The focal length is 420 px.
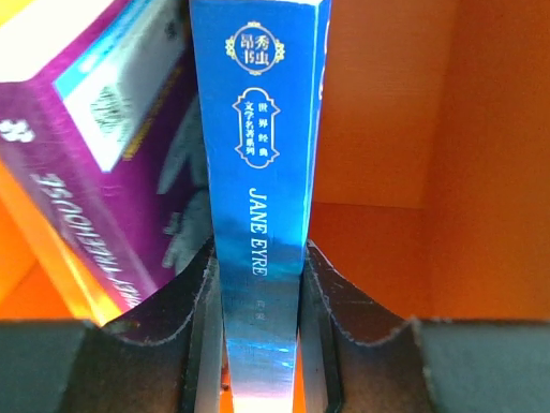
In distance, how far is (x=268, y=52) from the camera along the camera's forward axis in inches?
3.05

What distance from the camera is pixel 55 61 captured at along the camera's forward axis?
85mm

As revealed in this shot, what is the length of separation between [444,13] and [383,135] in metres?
0.096

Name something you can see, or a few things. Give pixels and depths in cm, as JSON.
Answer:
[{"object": "purple book", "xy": [78, 141], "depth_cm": 9.3}]

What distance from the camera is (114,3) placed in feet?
0.331

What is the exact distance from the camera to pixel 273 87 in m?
0.082

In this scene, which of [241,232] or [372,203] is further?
[372,203]

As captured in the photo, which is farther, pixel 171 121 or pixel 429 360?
pixel 171 121

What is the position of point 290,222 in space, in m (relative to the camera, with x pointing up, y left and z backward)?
(-0.004, -0.004, -0.106)

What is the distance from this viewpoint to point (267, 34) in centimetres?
7.5

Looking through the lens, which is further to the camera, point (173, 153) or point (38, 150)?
point (173, 153)

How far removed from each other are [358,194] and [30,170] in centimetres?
30.0

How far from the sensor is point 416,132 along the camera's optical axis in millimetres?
321

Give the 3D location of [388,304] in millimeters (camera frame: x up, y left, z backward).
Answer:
(-69, -80, -296)

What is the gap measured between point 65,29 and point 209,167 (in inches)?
1.76

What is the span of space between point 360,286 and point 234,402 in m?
0.157

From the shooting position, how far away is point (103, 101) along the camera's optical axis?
99 mm

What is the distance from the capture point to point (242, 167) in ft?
0.317
